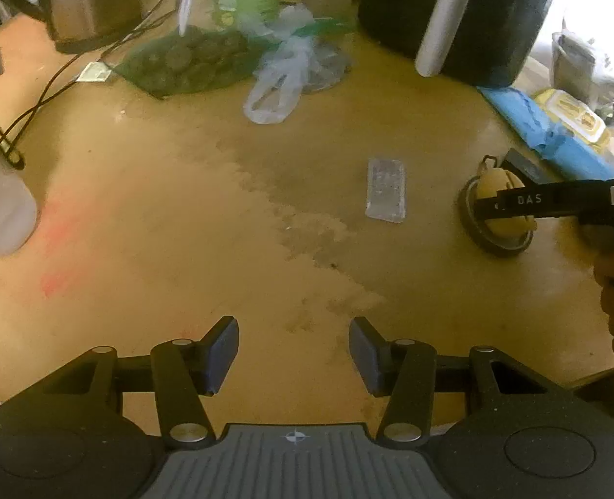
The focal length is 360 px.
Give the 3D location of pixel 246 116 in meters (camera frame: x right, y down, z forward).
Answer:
(-0.061, -0.136, 0.352)

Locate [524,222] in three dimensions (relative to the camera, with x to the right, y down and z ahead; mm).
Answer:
(197, -23, 284)

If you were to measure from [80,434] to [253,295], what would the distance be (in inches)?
8.41

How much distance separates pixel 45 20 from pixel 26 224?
13.49 inches

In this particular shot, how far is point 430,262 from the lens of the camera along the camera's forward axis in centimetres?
29.8

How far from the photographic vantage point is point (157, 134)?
0.328 m

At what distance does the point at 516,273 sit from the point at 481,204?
9.1cm

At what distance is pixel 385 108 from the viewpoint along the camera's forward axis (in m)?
0.386

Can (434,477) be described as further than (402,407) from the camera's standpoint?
No

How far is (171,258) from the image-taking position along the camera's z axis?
0.270 meters

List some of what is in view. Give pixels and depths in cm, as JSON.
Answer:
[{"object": "bare tabletop", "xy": [200, 234], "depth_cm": 28.3}]

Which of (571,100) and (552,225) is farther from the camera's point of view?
(571,100)

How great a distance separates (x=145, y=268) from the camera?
26.3cm

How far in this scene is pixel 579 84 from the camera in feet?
1.289

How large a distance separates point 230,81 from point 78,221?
0.221m

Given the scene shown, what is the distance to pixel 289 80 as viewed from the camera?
1.206ft

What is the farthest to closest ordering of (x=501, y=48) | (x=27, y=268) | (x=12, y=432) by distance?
(x=501, y=48) > (x=27, y=268) > (x=12, y=432)

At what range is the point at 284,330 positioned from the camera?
0.841 feet
